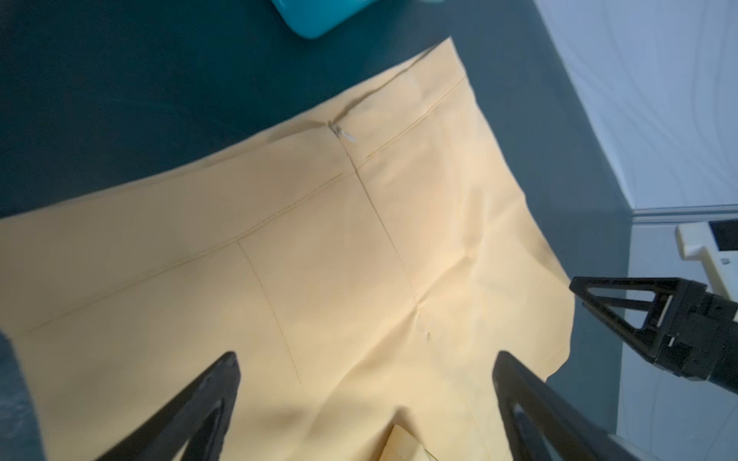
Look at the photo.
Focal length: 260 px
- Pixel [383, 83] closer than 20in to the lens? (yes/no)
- yes
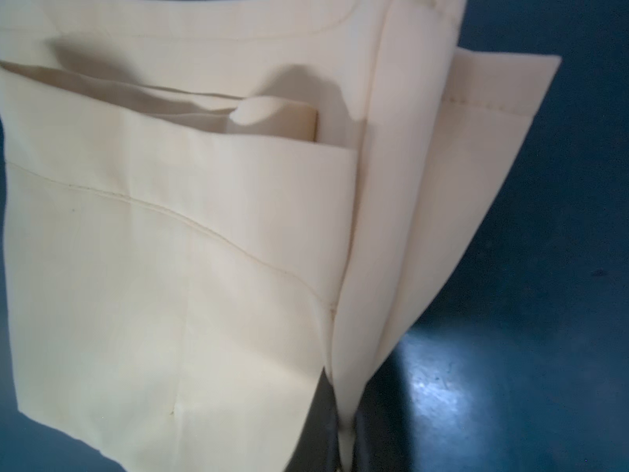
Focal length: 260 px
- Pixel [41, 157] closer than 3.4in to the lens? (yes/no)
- no
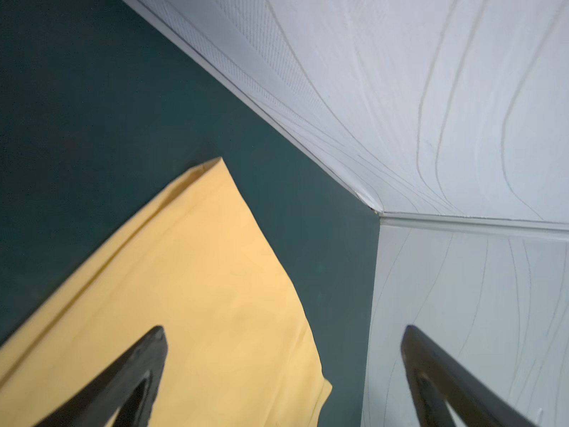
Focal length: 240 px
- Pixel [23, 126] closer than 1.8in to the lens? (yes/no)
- no
